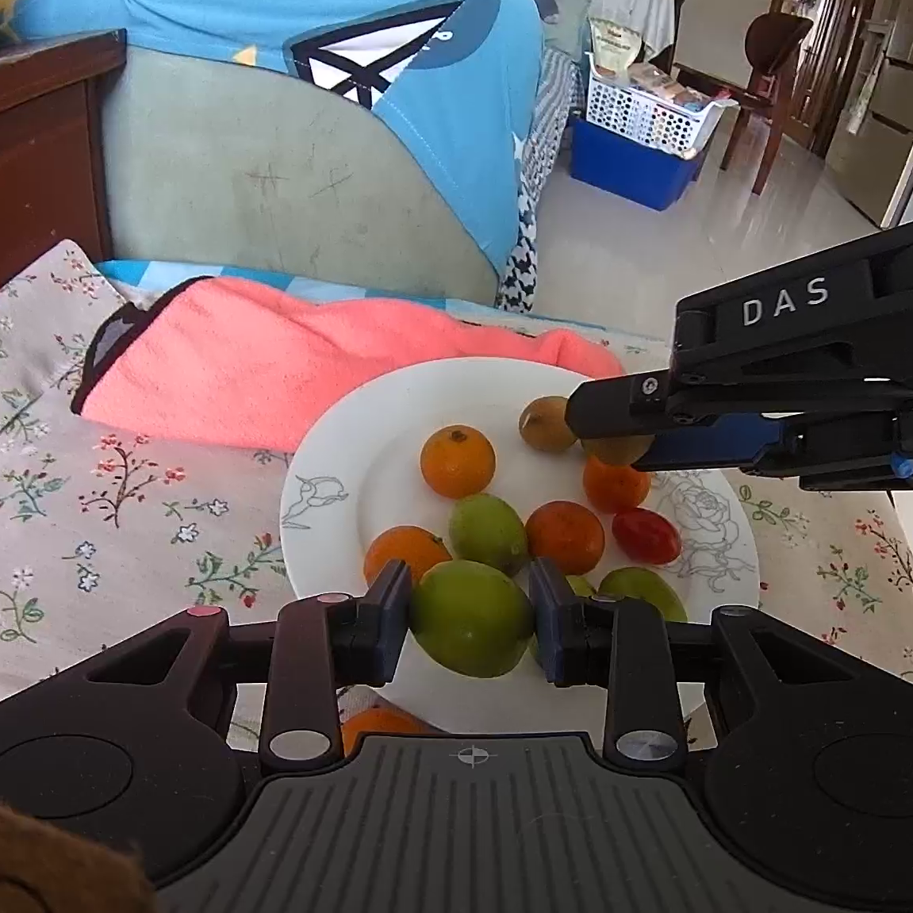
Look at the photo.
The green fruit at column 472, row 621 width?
3.0cm
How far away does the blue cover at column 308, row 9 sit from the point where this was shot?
28.5cm
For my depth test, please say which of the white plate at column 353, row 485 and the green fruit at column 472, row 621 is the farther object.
the white plate
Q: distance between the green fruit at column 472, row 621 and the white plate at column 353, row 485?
12.6cm
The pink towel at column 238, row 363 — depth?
27.2cm
